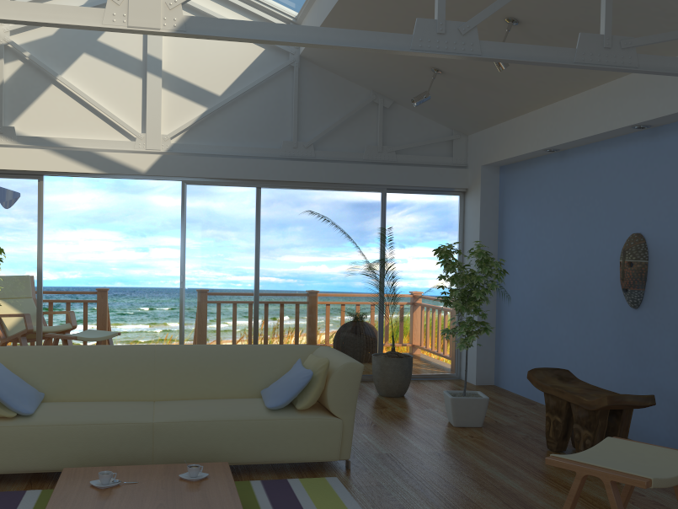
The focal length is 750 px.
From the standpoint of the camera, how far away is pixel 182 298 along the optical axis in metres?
7.18

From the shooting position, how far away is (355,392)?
4404 mm

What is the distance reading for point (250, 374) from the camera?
487 cm

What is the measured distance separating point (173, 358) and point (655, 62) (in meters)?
3.29

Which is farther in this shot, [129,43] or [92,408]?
[129,43]

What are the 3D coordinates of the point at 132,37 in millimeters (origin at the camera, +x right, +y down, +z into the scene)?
(-1967, -2065, 7118)

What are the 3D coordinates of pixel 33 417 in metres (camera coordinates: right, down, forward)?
(-1.67, 0.89, 4.02)

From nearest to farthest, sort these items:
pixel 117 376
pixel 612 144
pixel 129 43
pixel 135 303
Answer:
pixel 117 376, pixel 612 144, pixel 129 43, pixel 135 303

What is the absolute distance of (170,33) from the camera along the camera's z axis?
10.8ft

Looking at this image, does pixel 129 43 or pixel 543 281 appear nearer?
pixel 543 281

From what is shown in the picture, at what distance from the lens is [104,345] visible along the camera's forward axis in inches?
190

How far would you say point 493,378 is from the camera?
24.8 feet

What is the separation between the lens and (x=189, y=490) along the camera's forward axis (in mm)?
3284

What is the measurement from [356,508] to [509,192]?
4402 millimetres

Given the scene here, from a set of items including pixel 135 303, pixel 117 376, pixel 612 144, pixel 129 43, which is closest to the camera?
pixel 117 376

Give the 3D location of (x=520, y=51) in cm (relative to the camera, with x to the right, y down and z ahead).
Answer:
(88, -99, 369)

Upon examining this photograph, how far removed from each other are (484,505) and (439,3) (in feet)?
8.23

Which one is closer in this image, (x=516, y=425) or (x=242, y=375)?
(x=242, y=375)

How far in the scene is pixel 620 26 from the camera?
464cm

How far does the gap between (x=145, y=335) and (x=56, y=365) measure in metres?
9.10

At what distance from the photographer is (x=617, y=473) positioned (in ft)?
9.90

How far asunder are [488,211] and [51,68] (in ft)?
14.5

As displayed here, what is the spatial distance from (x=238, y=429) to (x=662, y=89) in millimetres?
3392
